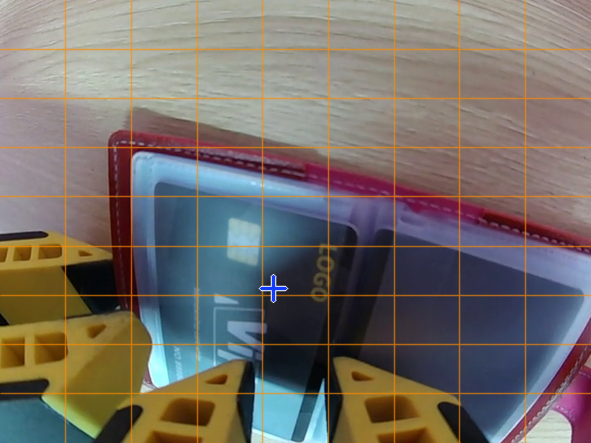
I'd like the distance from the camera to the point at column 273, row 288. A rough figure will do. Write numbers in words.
nine centimetres
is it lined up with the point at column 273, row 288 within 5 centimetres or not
yes
